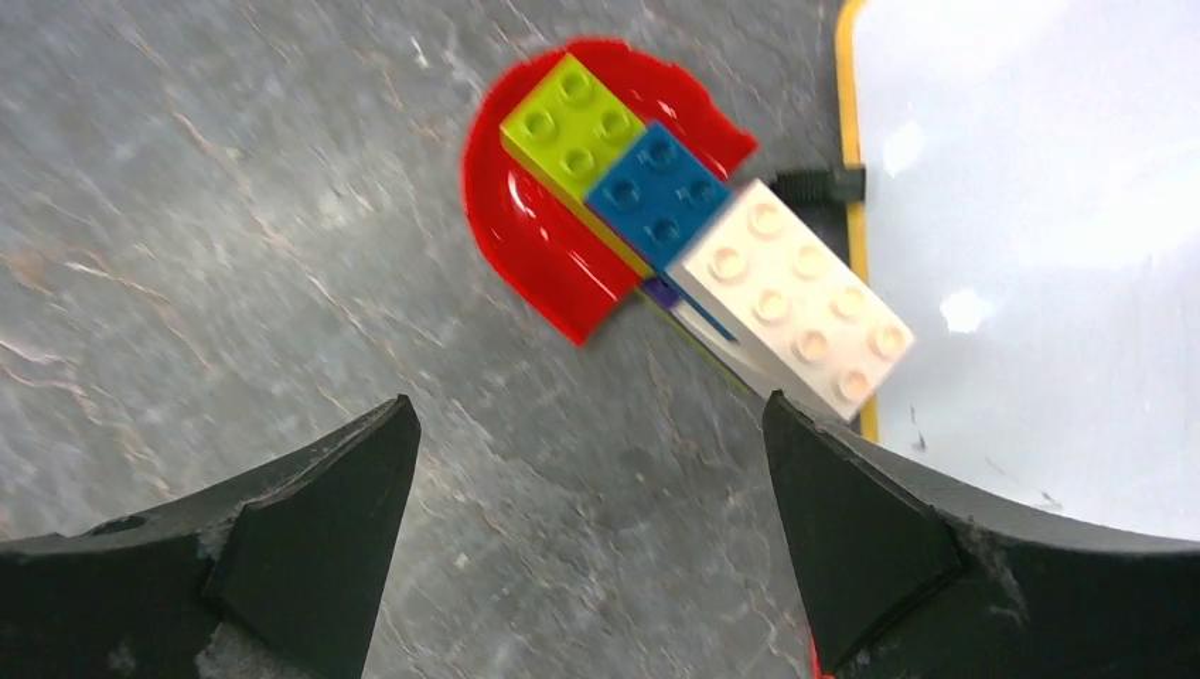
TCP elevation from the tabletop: 0.085 m
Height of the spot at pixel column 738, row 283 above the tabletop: 0.076 m
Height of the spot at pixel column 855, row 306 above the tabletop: 0.078 m
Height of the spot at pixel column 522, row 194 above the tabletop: 0.025 m
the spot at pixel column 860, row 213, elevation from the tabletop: 0.021 m
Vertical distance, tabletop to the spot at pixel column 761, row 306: 0.078 m
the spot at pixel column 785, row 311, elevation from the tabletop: 0.079 m
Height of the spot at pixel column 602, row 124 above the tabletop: 0.049 m
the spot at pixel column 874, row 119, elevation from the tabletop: 0.025 m
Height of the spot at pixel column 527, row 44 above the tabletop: 0.000 m
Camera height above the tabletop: 0.232 m
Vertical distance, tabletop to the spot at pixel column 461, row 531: 0.000 m
